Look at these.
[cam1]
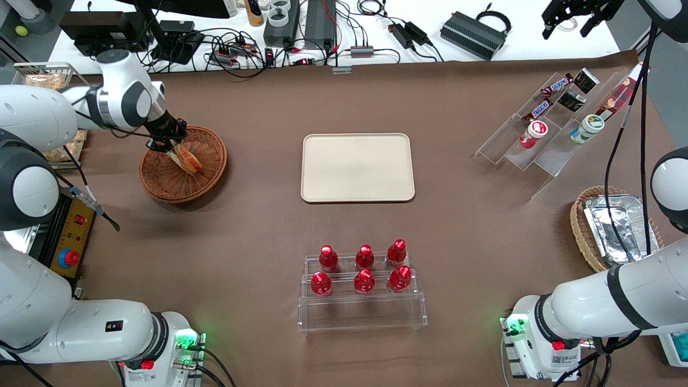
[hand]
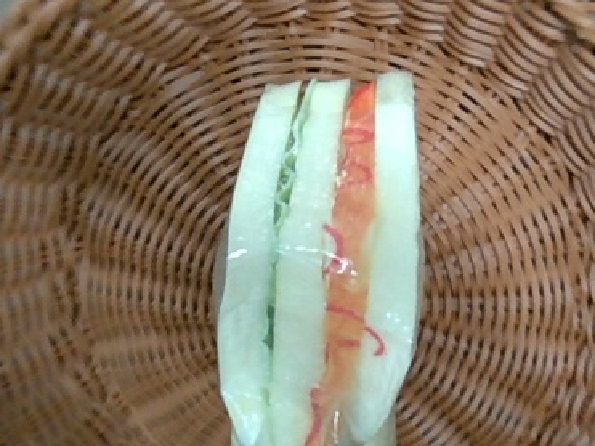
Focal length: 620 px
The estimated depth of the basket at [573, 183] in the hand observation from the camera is 23.5 centimetres.
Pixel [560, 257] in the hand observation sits 23.8 centimetres from the camera.
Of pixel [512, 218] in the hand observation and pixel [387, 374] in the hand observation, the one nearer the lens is pixel [387, 374] in the hand observation.
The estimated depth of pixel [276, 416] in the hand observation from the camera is 13.7 centimetres.
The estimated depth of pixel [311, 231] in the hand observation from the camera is 15.0 centimetres.
